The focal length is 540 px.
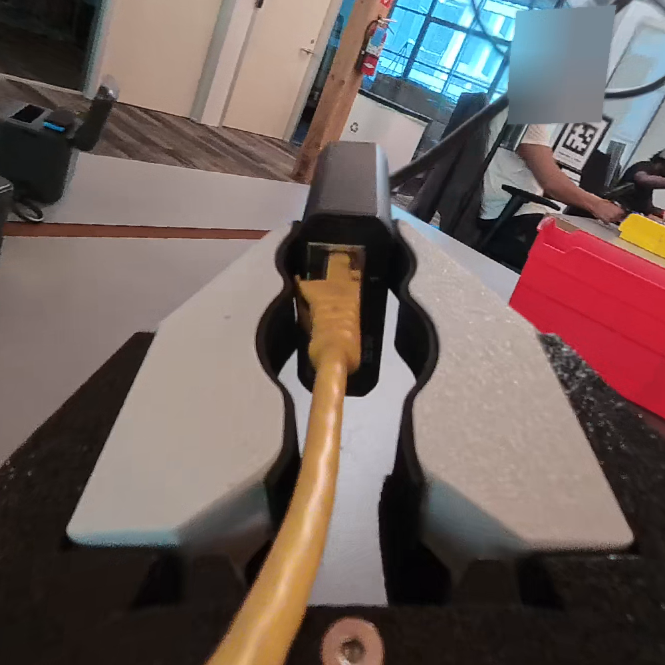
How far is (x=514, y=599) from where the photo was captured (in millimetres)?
60

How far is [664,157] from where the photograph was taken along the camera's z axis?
387.3cm

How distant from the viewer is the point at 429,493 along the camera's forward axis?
72mm

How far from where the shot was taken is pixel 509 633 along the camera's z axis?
0.054 m

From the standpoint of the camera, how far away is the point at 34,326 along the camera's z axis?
0.255 metres

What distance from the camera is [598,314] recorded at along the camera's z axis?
45.9 centimetres
